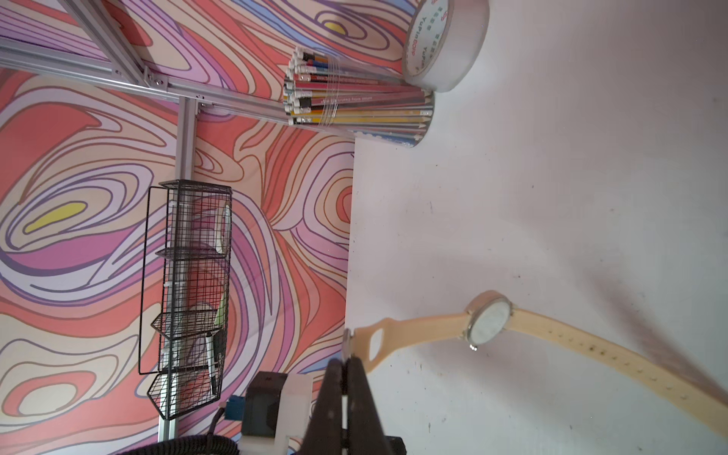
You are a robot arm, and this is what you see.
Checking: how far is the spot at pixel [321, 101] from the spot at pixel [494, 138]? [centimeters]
19.4 centimeters
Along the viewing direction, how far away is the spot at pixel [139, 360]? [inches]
19.7 inches
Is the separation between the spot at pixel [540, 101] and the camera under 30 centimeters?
yes
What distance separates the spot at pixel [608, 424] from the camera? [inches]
6.4 inches
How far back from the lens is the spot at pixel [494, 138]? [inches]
10.1 inches
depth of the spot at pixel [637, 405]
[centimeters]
15.0 centimeters
